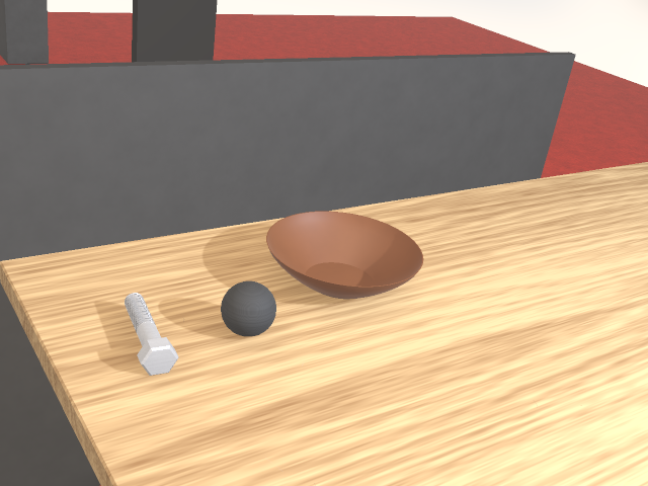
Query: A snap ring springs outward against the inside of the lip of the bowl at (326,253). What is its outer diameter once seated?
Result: Roughly 182 mm
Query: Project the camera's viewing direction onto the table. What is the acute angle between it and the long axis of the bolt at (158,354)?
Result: Roughly 29 degrees
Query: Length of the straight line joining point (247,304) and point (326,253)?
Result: Roughly 217 mm
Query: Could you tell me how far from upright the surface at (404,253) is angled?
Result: Roughly 43 degrees
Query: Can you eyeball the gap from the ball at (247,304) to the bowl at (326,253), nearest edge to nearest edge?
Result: Roughly 43 mm
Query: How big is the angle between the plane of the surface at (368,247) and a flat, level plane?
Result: Roughly 39 degrees
